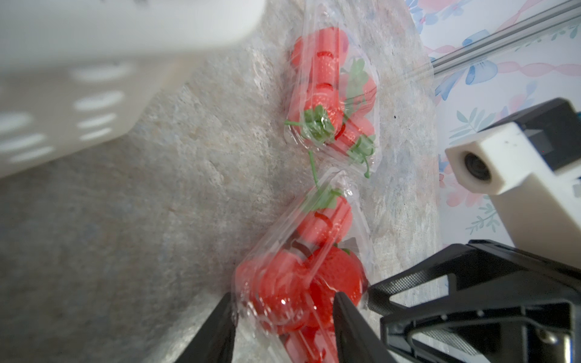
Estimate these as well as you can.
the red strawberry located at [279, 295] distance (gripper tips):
0.5 cm
